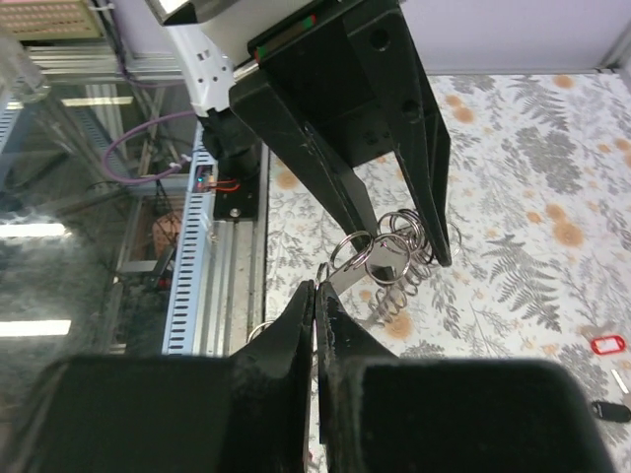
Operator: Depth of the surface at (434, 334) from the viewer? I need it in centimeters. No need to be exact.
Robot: That's 52 centimeters.
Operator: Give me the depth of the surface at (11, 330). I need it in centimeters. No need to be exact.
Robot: Depth: 52 centimeters.
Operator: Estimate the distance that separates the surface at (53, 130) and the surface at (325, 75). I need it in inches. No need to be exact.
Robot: I get 29 inches.
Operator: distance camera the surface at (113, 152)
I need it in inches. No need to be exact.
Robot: The depth is 26 inches.
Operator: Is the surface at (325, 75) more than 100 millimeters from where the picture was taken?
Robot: Yes.
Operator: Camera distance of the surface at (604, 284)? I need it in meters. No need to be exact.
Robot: 0.56 meters or so.
